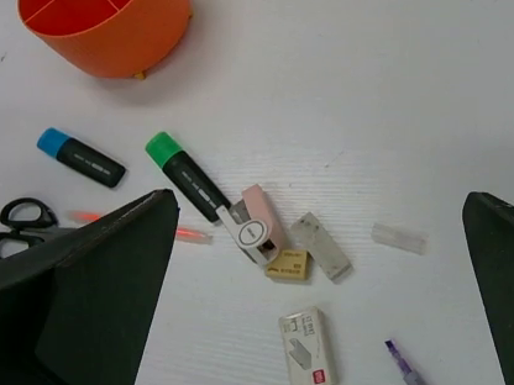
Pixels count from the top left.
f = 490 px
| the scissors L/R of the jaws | left |
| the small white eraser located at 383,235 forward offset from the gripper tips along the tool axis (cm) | 11 |
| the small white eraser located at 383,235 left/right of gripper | right |
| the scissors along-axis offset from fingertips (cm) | 15 |
